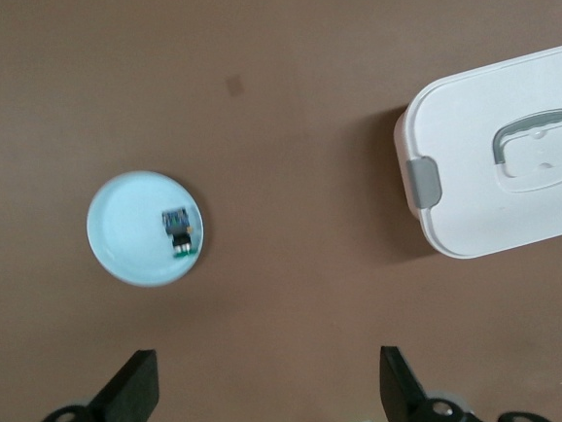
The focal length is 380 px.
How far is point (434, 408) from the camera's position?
101 millimetres

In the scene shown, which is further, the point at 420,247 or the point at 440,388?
the point at 440,388

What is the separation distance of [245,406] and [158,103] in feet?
1.799

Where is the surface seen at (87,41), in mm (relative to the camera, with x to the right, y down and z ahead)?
(-294, -259, 581)

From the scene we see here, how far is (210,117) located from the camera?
1.971 feet

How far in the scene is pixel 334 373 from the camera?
2.221 ft

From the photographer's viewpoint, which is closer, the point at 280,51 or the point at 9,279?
the point at 280,51

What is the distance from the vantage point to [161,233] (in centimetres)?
62.7

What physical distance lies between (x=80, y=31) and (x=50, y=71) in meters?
0.077

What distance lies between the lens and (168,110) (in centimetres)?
59.8

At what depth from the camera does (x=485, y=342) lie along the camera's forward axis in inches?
26.44

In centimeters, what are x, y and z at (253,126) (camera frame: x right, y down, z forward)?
(-4.4, -13.4, 60.4)

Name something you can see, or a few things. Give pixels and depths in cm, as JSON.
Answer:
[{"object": "plate", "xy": [116, 237], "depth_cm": 62.8}]

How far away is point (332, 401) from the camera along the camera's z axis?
686 millimetres

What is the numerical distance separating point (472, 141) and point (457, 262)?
0.874 feet

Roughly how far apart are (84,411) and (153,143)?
21.44 inches

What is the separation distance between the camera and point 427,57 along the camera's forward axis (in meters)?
0.590

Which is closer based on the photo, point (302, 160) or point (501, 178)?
point (501, 178)
